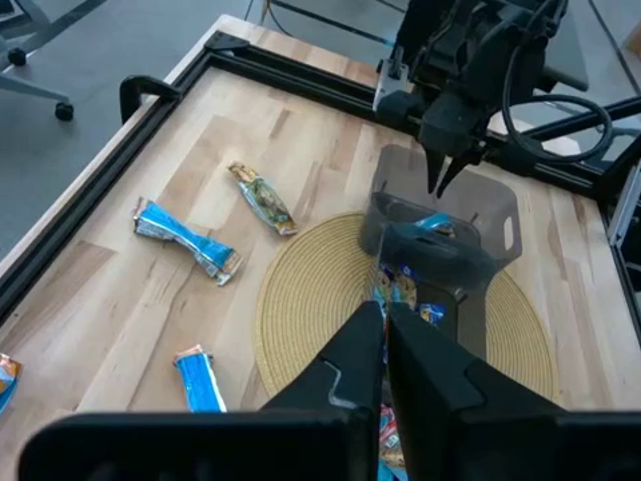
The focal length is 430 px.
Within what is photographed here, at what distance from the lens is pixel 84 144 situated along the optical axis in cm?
166.3

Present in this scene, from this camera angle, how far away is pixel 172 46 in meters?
2.167

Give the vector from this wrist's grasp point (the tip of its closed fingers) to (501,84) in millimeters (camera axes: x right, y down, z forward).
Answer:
(144, -158, 265)

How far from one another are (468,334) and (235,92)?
50.5cm

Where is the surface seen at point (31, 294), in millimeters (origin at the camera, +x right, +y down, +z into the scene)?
(-279, 52, 430)

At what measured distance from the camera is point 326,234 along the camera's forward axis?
1.844 feet

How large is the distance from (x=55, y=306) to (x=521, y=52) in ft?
1.591

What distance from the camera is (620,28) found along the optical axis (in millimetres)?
3999

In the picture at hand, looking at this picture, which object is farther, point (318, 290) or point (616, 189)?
point (616, 189)

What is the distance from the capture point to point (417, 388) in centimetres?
7.3

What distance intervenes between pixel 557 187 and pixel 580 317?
276mm

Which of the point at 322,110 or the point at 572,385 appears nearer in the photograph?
the point at 572,385

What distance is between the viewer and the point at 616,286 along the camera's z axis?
630mm

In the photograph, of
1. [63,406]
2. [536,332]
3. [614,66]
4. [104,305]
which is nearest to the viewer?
[63,406]

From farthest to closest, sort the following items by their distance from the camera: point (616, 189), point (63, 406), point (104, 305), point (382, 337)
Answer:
point (616, 189) → point (104, 305) → point (63, 406) → point (382, 337)

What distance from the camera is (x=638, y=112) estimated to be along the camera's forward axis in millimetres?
625

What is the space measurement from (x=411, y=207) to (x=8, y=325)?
1.600 feet

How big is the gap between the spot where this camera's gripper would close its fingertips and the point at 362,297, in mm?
410

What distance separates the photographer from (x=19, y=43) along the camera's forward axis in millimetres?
1932

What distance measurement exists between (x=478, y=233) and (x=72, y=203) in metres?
0.521

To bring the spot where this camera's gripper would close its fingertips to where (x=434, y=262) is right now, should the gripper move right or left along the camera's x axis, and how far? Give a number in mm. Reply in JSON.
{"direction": "right", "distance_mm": 122}

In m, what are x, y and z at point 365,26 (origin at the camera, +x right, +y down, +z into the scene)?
(0.299, -1.420, 2.853)

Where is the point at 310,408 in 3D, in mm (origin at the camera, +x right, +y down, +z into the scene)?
(-1, 22, 57)

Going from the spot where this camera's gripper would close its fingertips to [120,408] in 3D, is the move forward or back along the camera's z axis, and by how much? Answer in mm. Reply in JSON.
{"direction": "forward", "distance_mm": 277}

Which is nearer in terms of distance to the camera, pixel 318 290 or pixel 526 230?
pixel 318 290

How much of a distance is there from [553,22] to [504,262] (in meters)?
0.258

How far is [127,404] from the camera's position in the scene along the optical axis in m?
0.389
